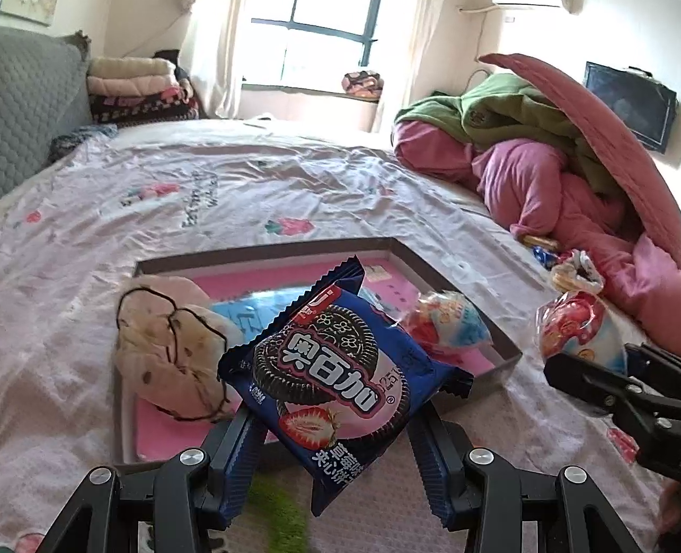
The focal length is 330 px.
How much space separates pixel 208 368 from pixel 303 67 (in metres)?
3.611

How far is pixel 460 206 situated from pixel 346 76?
2.455m

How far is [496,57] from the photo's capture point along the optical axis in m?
0.624

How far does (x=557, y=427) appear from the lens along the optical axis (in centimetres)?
21.0

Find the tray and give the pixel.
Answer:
(457, 285)

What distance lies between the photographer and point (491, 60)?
646 millimetres

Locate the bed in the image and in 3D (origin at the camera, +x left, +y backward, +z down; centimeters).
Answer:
(81, 242), at (34.0, -33.1, -5.4)

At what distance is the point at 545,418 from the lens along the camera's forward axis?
21.9 centimetres

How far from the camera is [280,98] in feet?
8.259

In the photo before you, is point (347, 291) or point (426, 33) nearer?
point (347, 291)

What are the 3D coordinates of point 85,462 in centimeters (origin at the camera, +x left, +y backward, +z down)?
(16.3, -13.4, 11.2)

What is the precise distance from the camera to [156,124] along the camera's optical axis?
129.3 centimetres

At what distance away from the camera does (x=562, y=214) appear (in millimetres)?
579

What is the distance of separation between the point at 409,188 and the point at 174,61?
2.324 metres

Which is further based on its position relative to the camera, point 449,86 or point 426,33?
point 449,86

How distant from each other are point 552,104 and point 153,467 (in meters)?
1.003

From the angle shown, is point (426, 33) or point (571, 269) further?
point (426, 33)

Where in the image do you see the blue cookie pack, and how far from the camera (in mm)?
(341, 375), 94 mm

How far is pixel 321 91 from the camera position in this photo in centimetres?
260.9

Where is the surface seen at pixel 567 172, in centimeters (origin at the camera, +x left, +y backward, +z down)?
(-54.4, -62.6, -26.7)
